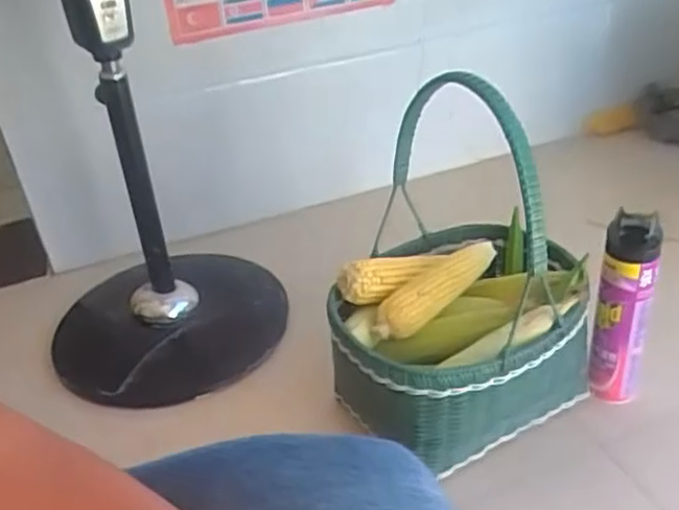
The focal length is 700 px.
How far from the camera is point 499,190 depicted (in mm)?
1606

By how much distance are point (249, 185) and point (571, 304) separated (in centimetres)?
86.9

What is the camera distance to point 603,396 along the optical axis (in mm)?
966

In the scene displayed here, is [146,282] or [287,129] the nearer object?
[146,282]

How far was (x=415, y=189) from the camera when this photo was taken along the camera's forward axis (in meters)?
1.628

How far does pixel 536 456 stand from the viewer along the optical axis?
2.967ft

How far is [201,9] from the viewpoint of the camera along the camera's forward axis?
1.320 metres

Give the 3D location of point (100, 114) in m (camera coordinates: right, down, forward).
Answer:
(-0.369, -0.217, 1.090)

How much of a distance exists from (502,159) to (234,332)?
72.5 centimetres

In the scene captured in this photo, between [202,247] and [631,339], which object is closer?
[631,339]

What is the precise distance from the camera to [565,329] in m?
0.832

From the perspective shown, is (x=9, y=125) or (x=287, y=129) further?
(x=287, y=129)

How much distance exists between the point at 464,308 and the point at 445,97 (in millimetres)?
393

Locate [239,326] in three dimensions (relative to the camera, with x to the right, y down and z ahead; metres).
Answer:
(-0.169, 0.121, 1.195)

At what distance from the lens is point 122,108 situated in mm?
1028

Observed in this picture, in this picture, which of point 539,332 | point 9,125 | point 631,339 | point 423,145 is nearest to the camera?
point 539,332

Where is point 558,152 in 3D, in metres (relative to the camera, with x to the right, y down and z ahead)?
(0.493, -0.232, 1.588)

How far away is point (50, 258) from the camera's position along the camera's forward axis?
1409 millimetres

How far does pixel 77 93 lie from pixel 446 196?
856mm

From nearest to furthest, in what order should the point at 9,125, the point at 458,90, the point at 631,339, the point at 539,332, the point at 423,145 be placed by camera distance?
the point at 539,332, the point at 631,339, the point at 458,90, the point at 9,125, the point at 423,145

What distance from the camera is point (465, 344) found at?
856mm

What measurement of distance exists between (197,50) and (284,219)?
0.410 metres
